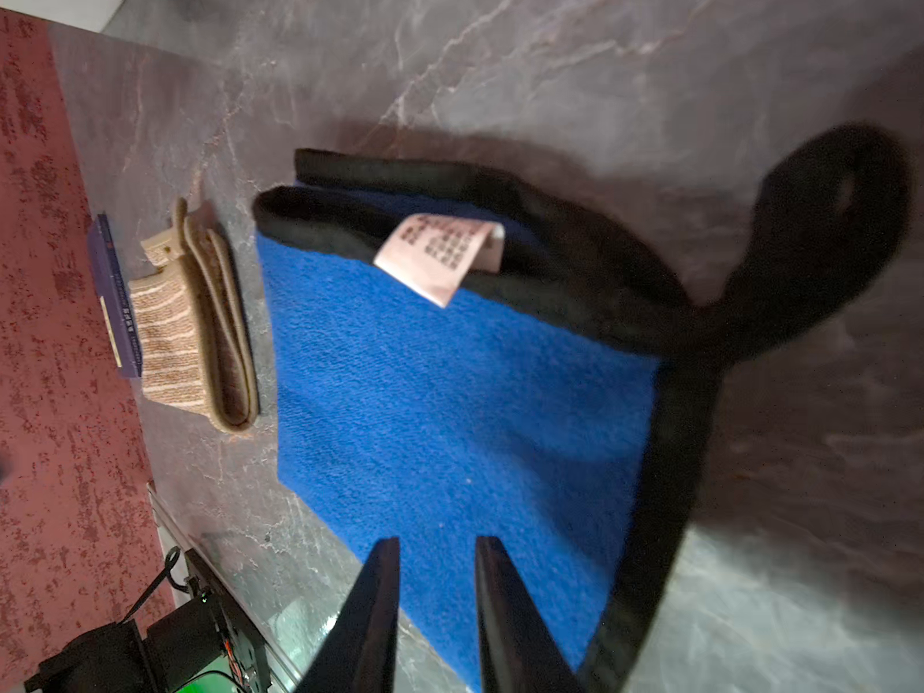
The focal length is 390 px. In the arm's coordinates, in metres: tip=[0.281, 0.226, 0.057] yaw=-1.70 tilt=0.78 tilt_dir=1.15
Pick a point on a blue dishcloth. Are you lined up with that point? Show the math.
Blue dishcloth: at (466, 422)
Going straight down, the gripper lands at: (510, 496)
Offset right in the image ≈ -0.017 m
Offset up in the image ≈ 0.019 m
Image right, in the arm's axes = (cos(yaw), sin(yaw)) = (cos(-1.70), sin(-1.70)) = (-0.129, -0.992)
Image up, in the arm's axes = (-sin(yaw), cos(yaw)) = (0.992, -0.129)
Move = offset right · image right + offset up · image up = -0.017 · (-0.129, -0.992) + 0.019 · (0.992, -0.129) = (0.021, 0.014) m
Target = tip + move = (0.281, 0.226) + (0.021, 0.014) = (0.302, 0.240) m
Length of the move = √(0.021² + 0.014²) = 0.025 m
Lined up (within 0.02 m)? 0.025 ≥ 0.02, so no
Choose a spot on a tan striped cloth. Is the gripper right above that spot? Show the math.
Tan striped cloth: at (193, 261)
Going straight down, the gripper lands at: (510, 496)
Offset right in the image ≈ -0.237 m
Offset up in the image ≈ 0.053 m
Image right, in the arm's axes = (cos(yaw), sin(yaw)) = (cos(-1.70), sin(-1.70)) = (-0.129, -0.992)
Image up, in the arm's axes = (-sin(yaw), cos(yaw)) = (0.992, -0.129)
Move = offset right · image right + offset up · image up = -0.237 · (-0.129, -0.992) + 0.053 · (0.992, -0.129) = (0.083, 0.228) m
Target = tip + move = (0.281, 0.226) + (0.083, 0.228) = (0.364, 0.454) m
Length of the move = √(0.083² + 0.228²) = 0.243 m
Lined up (within 0.02 m)? 0.243 ≥ 0.02, so no
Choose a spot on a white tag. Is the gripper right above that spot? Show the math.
White tag: at (428, 253)
Going straight down, the gripper lands at: (510, 496)
Offset right in the image ≈ -0.017 m
Offset up in the image ≈ 0.068 m
Image right, in the arm's axes = (cos(yaw), sin(yaw)) = (cos(-1.70), sin(-1.70)) = (-0.129, -0.992)
Image up, in the arm's axes = (-sin(yaw), cos(yaw)) = (0.992, -0.129)
Move = offset right · image right + offset up · image up = -0.017 · (-0.129, -0.992) + 0.068 · (0.992, -0.129) = (0.070, 0.008) m
Target = tip + move = (0.281, 0.226) + (0.070, 0.008) = (0.351, 0.234) m
Length of the move = √(0.070² + 0.008²) = 0.070 m
Lined up (within 0.02 m)? 0.070 ≥ 0.02, so no
